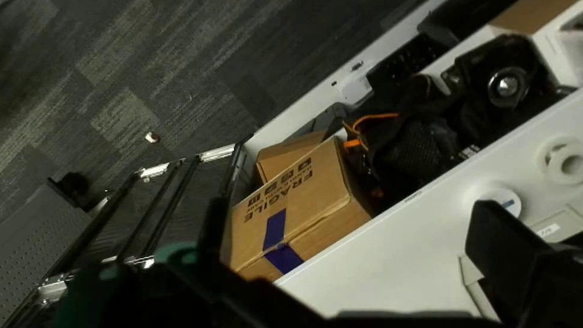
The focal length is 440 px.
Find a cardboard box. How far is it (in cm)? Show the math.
Position in the image: (276, 158)
Edges: (258, 170), (312, 132)
Size in the image = √((312 - 258)² + (170 - 132)²) = 66 px
Actual size ≈ 18.5 cm
Distance = focal length × actual size / size in the image = 440 × 18.5 / 66 = 123.3 cm
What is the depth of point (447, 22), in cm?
109.9
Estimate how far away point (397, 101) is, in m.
0.911
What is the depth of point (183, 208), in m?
1.222
